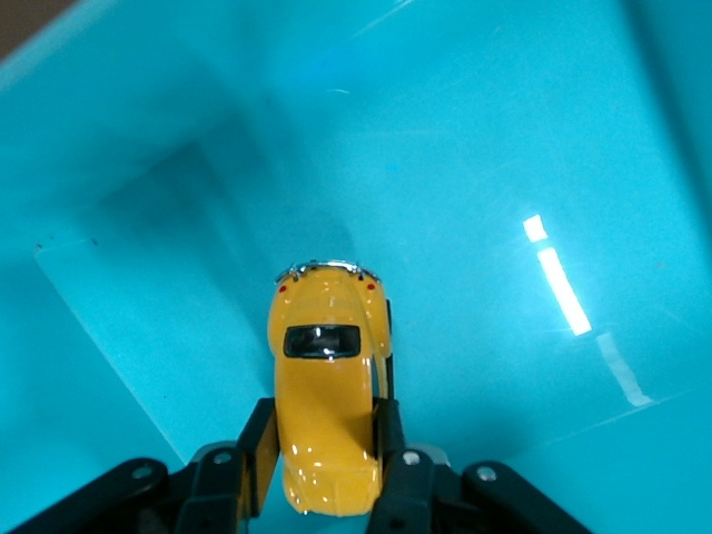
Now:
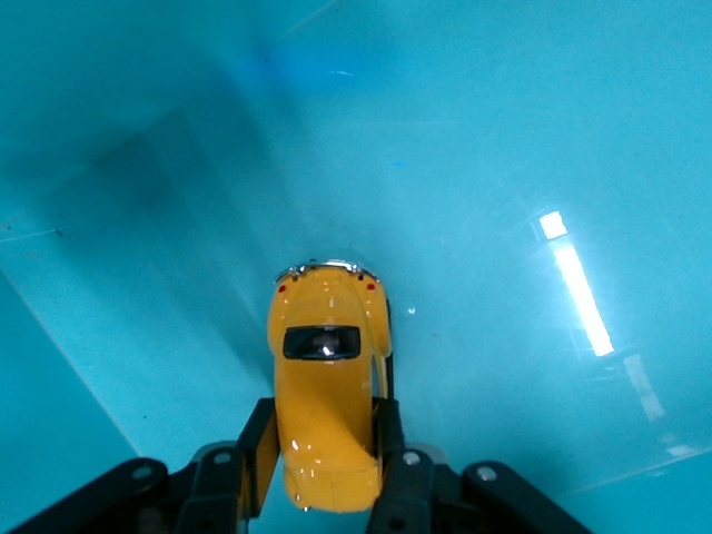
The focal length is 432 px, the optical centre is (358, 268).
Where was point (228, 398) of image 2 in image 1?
[246, 383]
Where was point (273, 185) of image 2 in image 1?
[280, 192]
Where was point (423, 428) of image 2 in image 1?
[421, 405]
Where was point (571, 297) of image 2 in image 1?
[549, 284]
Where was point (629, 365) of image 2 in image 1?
[601, 342]
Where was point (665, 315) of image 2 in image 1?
[634, 298]
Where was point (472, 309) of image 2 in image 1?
[461, 297]
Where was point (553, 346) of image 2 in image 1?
[535, 328]
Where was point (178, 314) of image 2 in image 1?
[200, 309]
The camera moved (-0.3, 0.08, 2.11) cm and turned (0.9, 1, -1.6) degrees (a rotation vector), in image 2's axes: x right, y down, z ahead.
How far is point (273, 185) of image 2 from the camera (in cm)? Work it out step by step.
Match in image 1: (280, 192)
Lens distortion: small
With the camera's turn undone = (280, 192) rotated by (-0.9, -1, 1.6) degrees = (274, 196)
Parallax in y = 196 - 185 = 11 px
Pixels from centre = 196 - 268 = -72 px
Depth = (focal length · move down - pixels from centre · move ahead) / parallax = (432 · 0.08 - (-72) · 2.11) / 11 = (34.56 - (-151.92)) / 11 = 186.48 / 11 = 17.0 cm
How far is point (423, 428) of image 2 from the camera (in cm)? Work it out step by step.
Match in image 1: (421, 405)
Lens distortion: small
With the camera's turn undone = (421, 405) rotated by (-0.9, -1, 1.6) degrees = (410, 414)
Parallax in y = 414 - 428 = -14 px
Pixels from centre = 414 - 268 = 146 px
Depth = (focal length · move down - pixels from centre · move ahead) / parallax = (432 · 0.08 - 146 · 2.11) / (-14) = (34.56 - 308.06) / (-14) = -273.5 / (-14) = 19.5 cm
